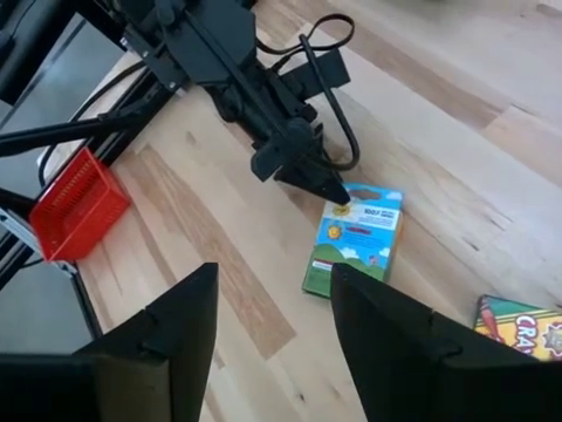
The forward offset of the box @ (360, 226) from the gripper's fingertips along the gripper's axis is 24.1cm.
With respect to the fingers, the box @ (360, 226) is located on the right.
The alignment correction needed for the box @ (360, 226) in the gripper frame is 10.5cm to the right and 8.5cm down.
